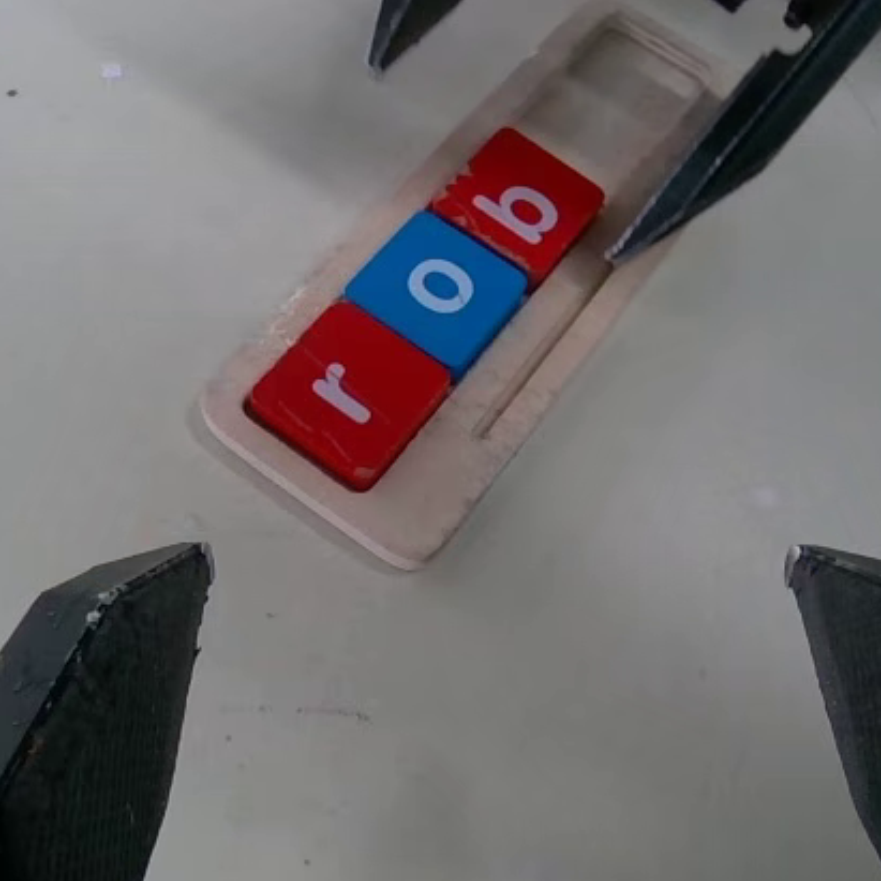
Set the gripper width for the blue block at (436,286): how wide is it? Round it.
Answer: Maybe 0.03m.
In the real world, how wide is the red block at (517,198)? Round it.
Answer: Somewhere near 0.03m.
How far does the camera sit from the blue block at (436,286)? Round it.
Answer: I'd say 0.19m.
